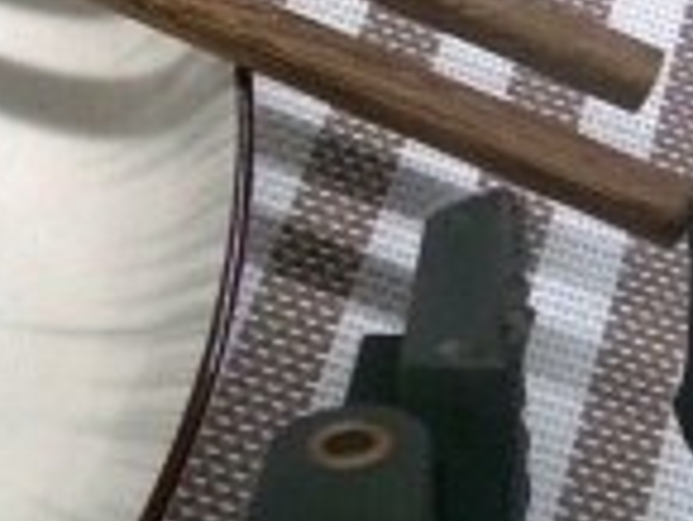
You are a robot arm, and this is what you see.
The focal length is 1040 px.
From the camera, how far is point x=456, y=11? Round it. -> about 9 cm
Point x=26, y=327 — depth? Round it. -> about 12 cm
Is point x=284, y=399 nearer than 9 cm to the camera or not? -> no
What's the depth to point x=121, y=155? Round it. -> about 13 cm
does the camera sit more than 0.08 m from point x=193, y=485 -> yes
